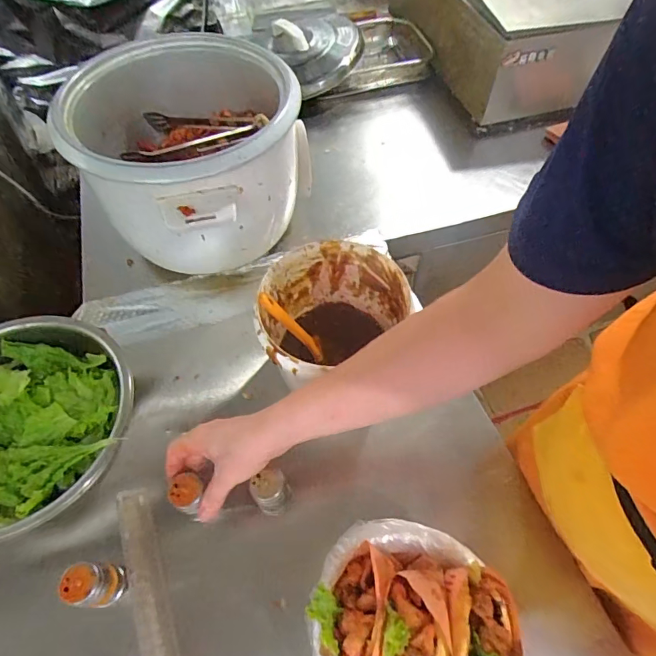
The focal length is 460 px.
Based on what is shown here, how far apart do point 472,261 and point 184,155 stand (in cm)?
57.8

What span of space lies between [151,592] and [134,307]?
0.401 meters

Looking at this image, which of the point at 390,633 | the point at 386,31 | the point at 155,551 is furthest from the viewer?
the point at 386,31

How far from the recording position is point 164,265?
0.712 m

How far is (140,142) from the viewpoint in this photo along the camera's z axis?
2.386 ft

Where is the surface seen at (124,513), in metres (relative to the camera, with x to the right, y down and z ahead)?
(-0.247, 0.225, 0.553)

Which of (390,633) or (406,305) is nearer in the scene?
(390,633)

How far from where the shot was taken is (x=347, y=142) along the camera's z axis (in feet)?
3.103

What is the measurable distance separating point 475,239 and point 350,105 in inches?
15.91

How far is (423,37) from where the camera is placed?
1010 millimetres

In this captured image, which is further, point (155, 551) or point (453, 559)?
point (155, 551)

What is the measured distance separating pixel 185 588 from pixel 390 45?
3.844 feet

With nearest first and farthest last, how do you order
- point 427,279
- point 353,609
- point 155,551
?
point 353,609 < point 155,551 < point 427,279

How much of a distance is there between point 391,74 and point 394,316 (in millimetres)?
659

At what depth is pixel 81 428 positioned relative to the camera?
22.13 inches

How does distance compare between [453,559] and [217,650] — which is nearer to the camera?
[453,559]

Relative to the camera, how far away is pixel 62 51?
3.725 feet

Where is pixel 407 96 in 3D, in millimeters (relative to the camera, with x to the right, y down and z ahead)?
(176, -513, 1009)

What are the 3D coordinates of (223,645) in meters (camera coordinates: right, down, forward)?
(-0.114, 0.347, 0.497)

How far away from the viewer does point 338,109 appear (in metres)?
0.972

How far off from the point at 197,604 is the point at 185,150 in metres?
0.589

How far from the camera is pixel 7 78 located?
1154 mm

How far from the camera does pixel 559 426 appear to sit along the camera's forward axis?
49.5cm
